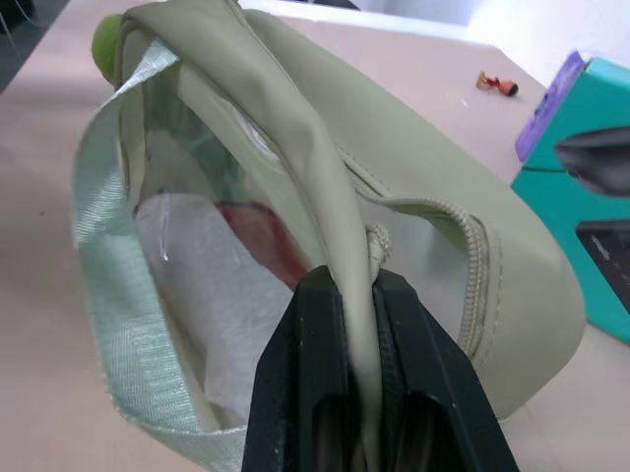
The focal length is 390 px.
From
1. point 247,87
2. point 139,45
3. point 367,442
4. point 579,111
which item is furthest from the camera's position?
point 579,111

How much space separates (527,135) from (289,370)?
473mm

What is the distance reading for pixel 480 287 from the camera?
0.08 metres

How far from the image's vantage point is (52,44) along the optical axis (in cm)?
45.3

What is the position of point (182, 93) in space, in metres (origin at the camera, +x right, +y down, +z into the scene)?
(-0.043, -0.048, 0.132)

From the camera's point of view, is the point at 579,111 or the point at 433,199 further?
the point at 579,111

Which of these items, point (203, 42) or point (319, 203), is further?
point (203, 42)

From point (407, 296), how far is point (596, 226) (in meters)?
0.25

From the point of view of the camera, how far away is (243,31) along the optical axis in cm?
12.3

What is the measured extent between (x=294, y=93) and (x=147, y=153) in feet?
0.32

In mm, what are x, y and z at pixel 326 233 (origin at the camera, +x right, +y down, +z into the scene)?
(4, 0, 84)

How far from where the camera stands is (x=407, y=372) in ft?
0.20

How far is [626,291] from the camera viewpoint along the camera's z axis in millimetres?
265

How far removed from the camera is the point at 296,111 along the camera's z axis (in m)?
0.10

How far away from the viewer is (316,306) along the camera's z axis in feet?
0.23

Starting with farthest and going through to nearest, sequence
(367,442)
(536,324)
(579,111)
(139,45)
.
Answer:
1. (579,111)
2. (139,45)
3. (536,324)
4. (367,442)

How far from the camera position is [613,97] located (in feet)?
0.69

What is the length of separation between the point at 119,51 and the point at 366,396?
0.580 feet

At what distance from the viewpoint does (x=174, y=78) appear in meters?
0.13

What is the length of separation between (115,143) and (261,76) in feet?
0.27

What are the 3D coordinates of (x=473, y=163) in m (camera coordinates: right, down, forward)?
(0.050, -0.022, 0.118)

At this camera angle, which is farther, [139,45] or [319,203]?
[139,45]

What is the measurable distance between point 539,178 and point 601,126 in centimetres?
4.7
